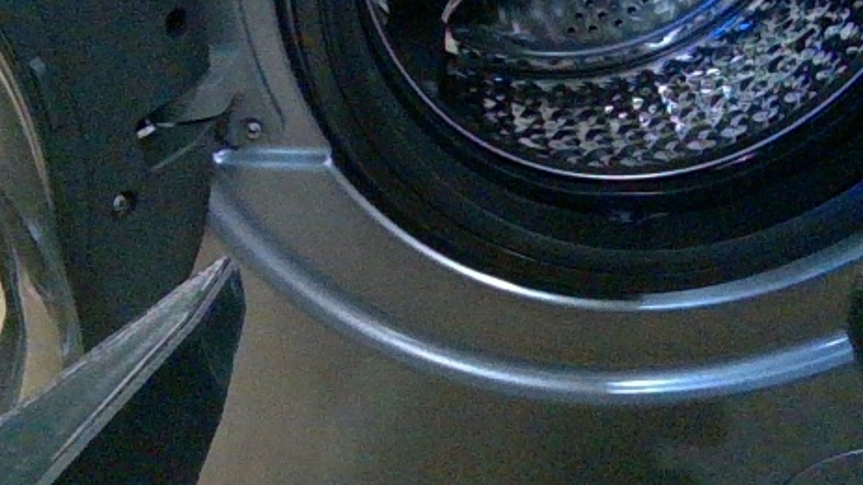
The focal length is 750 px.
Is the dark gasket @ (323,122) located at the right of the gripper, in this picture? No
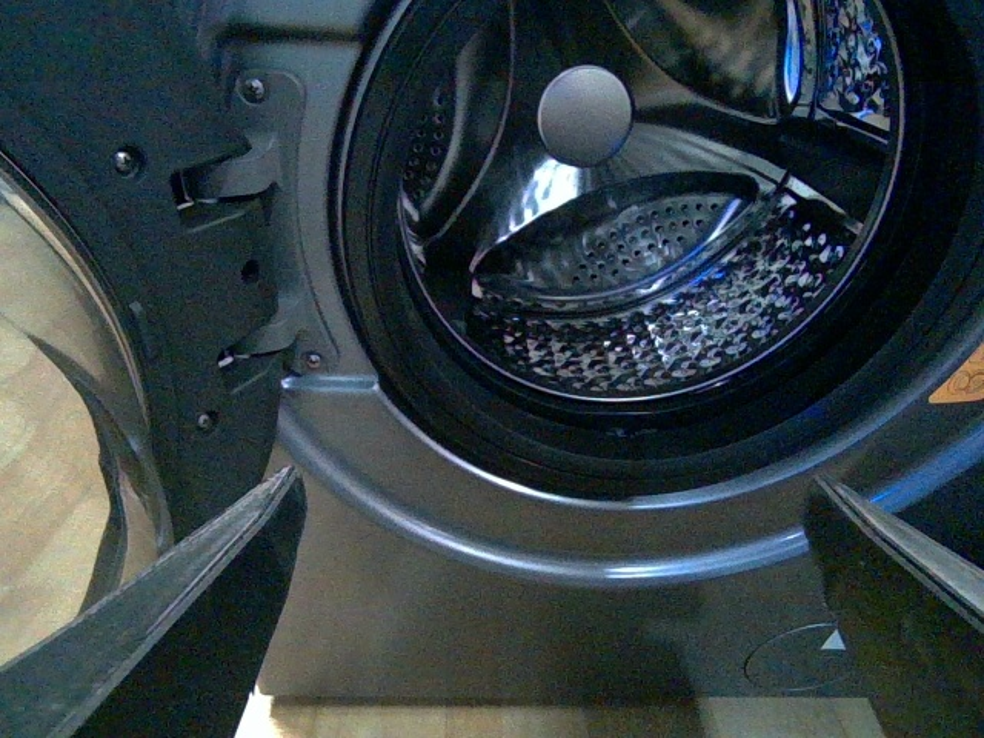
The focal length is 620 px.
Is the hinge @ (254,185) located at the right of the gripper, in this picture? No
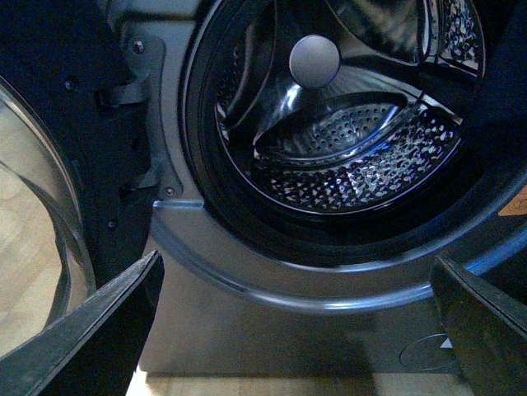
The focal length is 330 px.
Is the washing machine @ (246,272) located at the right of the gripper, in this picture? No
